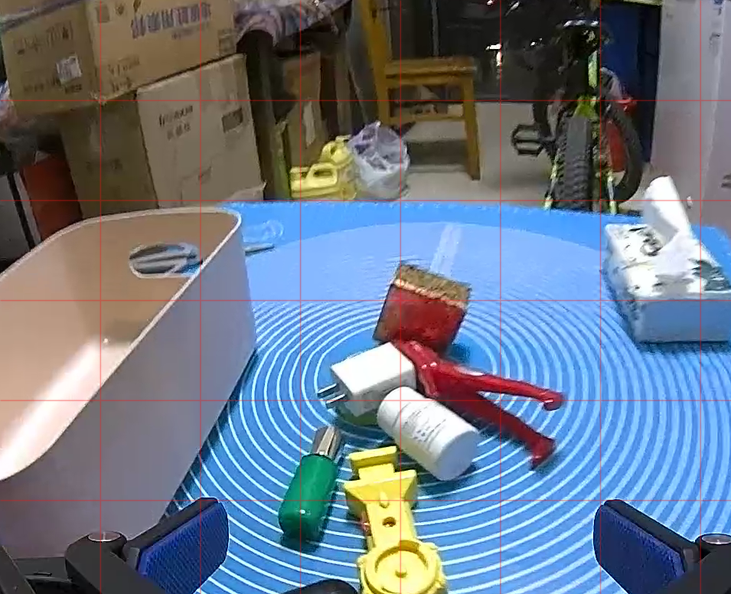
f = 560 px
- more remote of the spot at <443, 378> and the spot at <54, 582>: The spot at <443, 378>.
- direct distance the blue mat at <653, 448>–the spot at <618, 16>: 207.3cm.
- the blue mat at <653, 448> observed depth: 33.0cm.
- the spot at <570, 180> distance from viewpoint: 84.7cm.
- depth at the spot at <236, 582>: 28.4cm.
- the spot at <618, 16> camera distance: 184.4cm.
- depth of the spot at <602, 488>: 31.0cm.
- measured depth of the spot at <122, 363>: 27.1cm.
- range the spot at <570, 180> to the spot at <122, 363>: 76.0cm.
